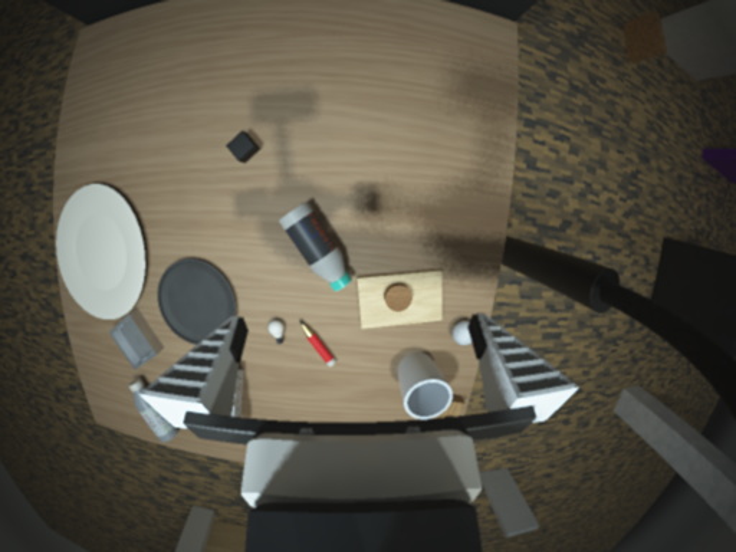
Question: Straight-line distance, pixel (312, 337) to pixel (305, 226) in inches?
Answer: 6.7

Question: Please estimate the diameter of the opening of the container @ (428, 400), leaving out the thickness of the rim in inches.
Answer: 2.5

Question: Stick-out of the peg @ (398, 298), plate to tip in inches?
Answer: 0.6

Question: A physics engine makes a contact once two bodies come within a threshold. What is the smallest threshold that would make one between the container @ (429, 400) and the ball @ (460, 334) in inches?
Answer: 1.9

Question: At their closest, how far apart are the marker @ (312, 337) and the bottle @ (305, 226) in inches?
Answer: 2.9

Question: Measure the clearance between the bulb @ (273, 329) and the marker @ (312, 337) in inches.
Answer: 1.0

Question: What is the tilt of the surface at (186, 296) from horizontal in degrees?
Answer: 0

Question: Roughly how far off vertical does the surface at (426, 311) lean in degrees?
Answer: 90

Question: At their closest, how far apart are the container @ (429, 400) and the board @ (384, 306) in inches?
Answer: 2.2

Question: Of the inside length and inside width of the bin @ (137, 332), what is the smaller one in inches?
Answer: 2.4

